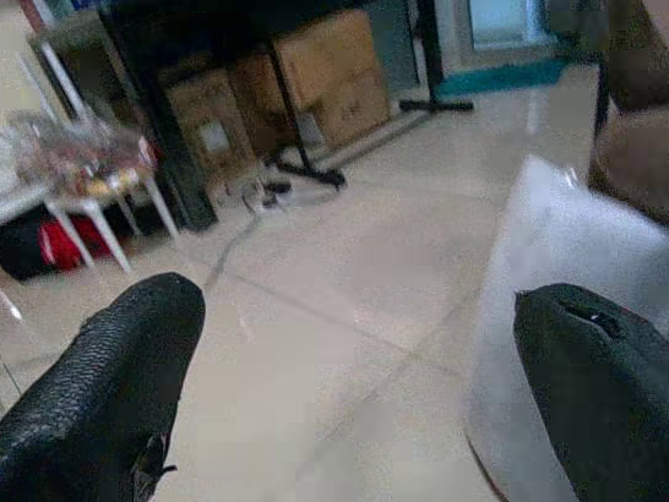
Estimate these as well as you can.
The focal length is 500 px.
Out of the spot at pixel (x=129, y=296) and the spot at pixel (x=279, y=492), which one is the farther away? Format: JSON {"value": "spot at pixel (x=279, y=492)"}
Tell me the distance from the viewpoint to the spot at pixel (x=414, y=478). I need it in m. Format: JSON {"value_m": 0.731}
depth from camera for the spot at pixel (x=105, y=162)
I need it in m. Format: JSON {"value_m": 1.413}
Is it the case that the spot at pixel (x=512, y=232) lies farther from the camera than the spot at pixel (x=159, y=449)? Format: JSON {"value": true}
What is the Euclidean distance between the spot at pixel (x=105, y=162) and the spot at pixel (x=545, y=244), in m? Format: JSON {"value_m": 1.265}
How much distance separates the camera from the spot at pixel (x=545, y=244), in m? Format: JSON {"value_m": 0.533}
